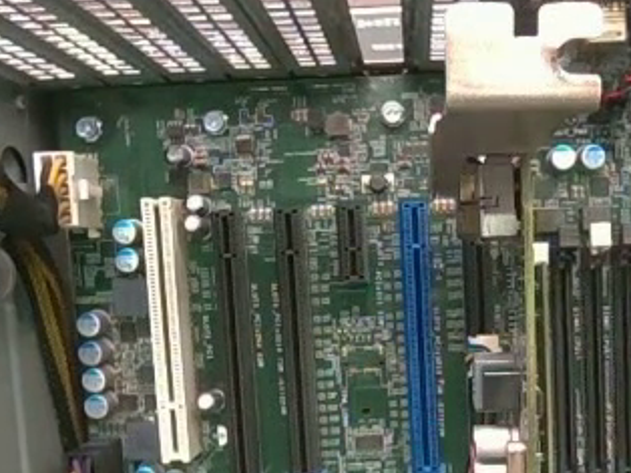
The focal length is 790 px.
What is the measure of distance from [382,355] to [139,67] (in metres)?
0.117

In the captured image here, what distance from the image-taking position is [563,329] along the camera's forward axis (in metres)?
0.256

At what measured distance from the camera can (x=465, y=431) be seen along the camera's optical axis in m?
0.259

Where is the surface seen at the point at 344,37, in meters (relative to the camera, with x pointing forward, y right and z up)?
(0.232, 0.009, 0.055)

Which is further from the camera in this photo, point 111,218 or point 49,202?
point 111,218

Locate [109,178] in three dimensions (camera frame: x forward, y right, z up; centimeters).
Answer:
(28.0, -6.7, 1.8)

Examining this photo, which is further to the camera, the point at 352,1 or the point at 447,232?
the point at 447,232

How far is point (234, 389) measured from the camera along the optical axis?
0.876 feet

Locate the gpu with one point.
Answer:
(483, 431)

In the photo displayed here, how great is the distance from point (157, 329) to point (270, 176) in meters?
0.062

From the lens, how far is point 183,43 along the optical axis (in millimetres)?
232

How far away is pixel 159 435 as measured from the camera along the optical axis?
270mm

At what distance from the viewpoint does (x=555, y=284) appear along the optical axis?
25.6cm

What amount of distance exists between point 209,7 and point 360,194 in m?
0.087

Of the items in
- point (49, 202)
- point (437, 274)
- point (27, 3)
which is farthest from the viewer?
point (437, 274)

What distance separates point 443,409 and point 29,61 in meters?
0.163

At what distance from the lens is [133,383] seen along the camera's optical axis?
27.6 cm

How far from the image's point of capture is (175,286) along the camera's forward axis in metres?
0.264
